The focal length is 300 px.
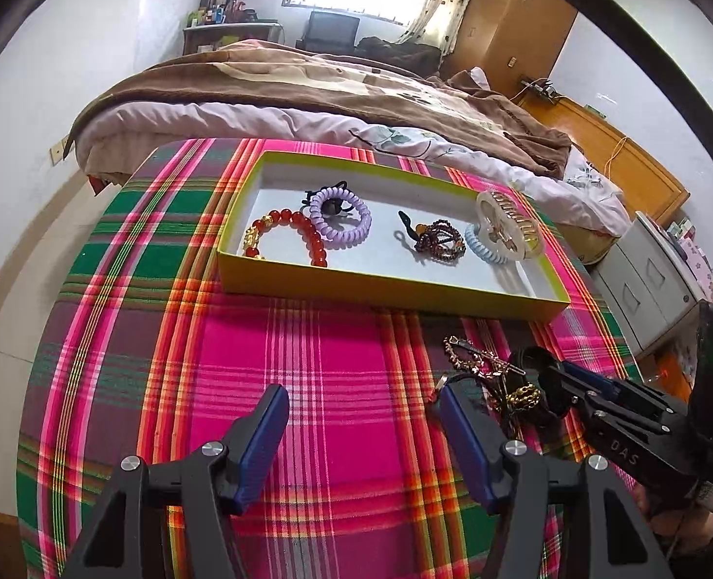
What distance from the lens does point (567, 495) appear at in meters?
0.055

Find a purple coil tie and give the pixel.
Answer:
[340, 217]

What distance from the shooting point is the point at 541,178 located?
0.774 metres

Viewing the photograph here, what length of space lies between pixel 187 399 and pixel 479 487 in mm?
144

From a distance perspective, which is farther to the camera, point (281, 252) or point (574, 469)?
point (281, 252)

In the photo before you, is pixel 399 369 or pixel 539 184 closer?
pixel 399 369

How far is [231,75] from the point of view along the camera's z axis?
2.121ft

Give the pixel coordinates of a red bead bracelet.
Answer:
(291, 234)

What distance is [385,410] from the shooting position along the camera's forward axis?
0.159 meters

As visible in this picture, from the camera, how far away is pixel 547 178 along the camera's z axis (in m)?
0.786

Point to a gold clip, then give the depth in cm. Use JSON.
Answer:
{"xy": [508, 225], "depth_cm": 24.8}

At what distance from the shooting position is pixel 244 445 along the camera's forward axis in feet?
0.254

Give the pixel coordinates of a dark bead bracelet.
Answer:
(438, 240)

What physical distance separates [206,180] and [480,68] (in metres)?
2.227

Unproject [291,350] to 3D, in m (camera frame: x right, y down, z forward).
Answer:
(-0.038, 0.035, 0.170)

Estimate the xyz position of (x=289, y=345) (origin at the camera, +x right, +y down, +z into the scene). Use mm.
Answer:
(-40, 33, 172)

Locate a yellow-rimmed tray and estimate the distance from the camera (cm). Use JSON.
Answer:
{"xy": [389, 289], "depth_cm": 18.8}

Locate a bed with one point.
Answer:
(320,96)

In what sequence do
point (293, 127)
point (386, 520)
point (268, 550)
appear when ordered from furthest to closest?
point (293, 127) > point (386, 520) > point (268, 550)

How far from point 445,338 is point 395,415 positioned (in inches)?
2.72

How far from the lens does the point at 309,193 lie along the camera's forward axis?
0.260 m

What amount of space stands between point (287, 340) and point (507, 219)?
0.718ft

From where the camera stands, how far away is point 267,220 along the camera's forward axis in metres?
0.225
